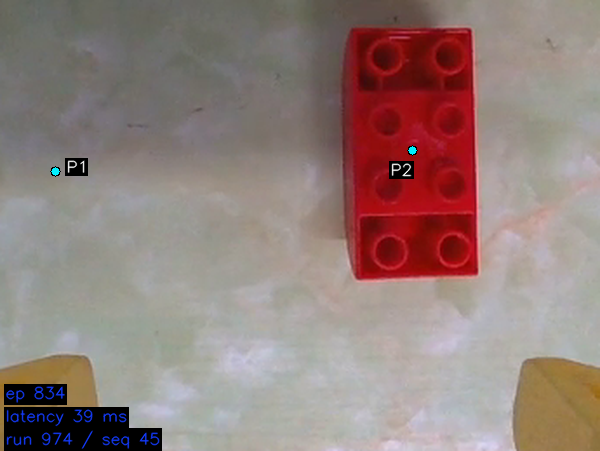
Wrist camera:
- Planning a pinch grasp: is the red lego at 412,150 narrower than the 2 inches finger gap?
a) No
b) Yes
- b) Yes
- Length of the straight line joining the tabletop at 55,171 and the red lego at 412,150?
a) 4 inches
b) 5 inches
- a) 4 inches
